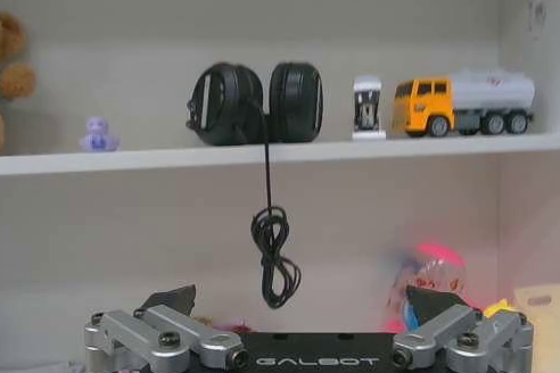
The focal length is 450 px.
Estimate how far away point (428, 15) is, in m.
0.743
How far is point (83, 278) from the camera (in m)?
0.687
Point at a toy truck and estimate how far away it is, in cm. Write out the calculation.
Pixel: (469, 102)
Edge pixels: (394, 106), (533, 100)
Apparent span = √((533 - 394)² + (106 - 100)²) = 139 px
Physical span ≈ 20.2 cm
Distance = focal length × physical span / apparent span = 450 × 20.2 / 139 = 65.4 cm
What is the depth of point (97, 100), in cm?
66.7
